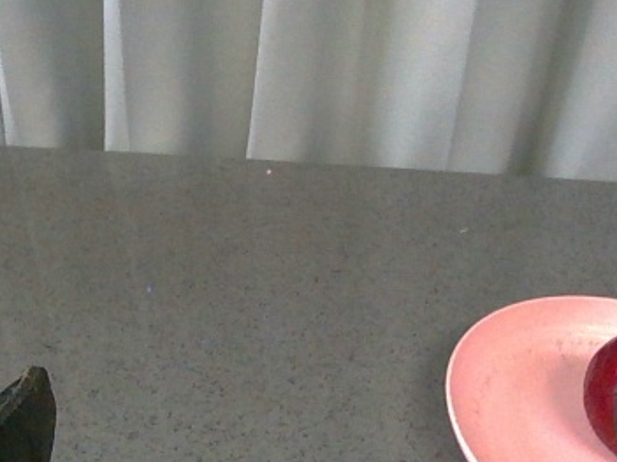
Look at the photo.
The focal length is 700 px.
(1) From where this photo was taken, how far away is point <368, 294>, in inches? Use a full sentence.
Solution: The z-distance from the camera to point <368, 294> is 21.2 inches.
(2) Ranking point <74, 202> and point <580, 313> by distance from the camera, which comes out farther? Use a full sentence.
Solution: Between point <74, 202> and point <580, 313>, the more distant from the lens is point <74, 202>.
(3) Work out how far point <340, 232> is from point <595, 18>. Give it in inches. Use a full sentence.
Solution: A straight line from point <340, 232> to point <595, 18> would be 12.1 inches long.
(4) What depth does the camera see point <222, 310> at, in inches? Use a full sentence.
Solution: The range from the camera to point <222, 310> is 20.3 inches.
(5) Could you tell me how far apart point <368, 294> and point <222, 310> really are, in inches? Use a full sentence.
Solution: As the crow flies, point <368, 294> to point <222, 310> is 4.4 inches.
